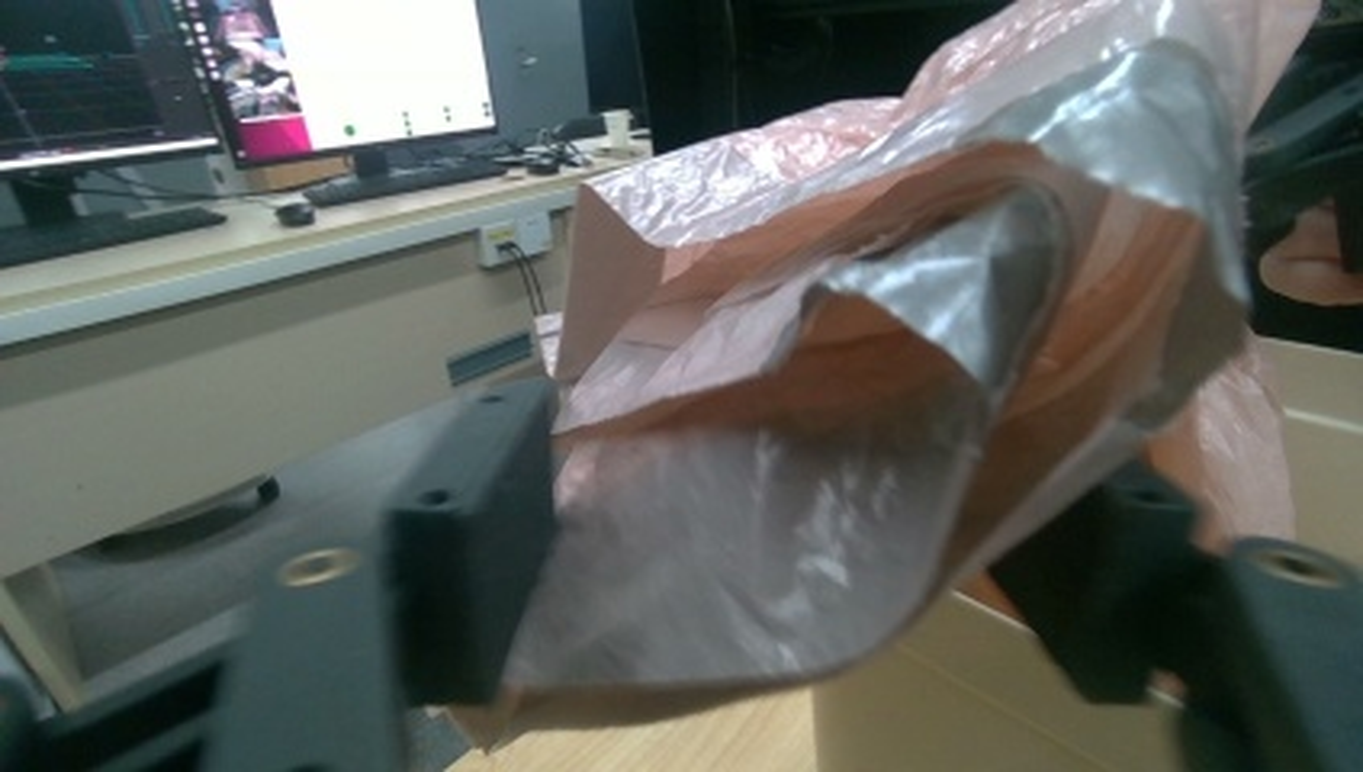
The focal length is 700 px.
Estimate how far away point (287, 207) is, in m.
1.31
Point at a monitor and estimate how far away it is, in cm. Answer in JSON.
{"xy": [342, 78], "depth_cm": 151.8}
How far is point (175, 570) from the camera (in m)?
1.56
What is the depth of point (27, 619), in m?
1.11
